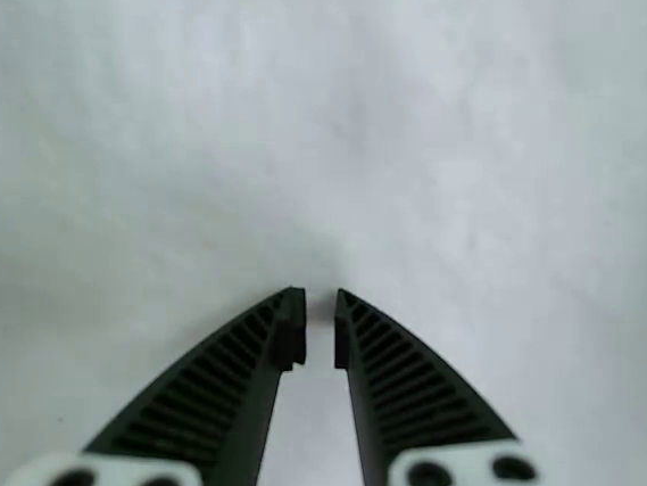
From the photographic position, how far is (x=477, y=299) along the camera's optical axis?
4.89 inches

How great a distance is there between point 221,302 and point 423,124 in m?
0.064

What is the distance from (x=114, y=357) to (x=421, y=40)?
107 mm

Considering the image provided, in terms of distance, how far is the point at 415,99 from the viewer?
0.113 metres

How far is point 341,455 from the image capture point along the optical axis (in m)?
0.138

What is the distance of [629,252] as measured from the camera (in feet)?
0.391

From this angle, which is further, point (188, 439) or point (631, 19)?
point (631, 19)

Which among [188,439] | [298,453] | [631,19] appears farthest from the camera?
[298,453]

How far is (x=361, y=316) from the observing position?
116mm

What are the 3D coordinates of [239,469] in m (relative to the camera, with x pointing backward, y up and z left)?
(-0.085, -0.037, 0.014)

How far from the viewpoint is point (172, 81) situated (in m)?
0.114

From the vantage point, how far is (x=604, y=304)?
12.3 centimetres

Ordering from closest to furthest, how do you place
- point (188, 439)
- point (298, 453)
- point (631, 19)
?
point (188, 439) < point (631, 19) < point (298, 453)

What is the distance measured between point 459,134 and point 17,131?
101 mm

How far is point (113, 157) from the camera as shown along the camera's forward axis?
0.391 ft

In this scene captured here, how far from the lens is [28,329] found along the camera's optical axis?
0.433 feet

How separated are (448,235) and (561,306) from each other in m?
0.033

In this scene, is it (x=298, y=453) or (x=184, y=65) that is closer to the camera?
(x=184, y=65)

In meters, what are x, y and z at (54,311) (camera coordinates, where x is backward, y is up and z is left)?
(-0.130, -0.017, 0.067)

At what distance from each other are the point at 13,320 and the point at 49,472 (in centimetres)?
7.5

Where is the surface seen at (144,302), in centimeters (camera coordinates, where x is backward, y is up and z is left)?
(-12.9, -1.5, 4.4)

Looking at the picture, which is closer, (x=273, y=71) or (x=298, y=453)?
(x=273, y=71)

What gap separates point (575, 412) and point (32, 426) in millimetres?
142
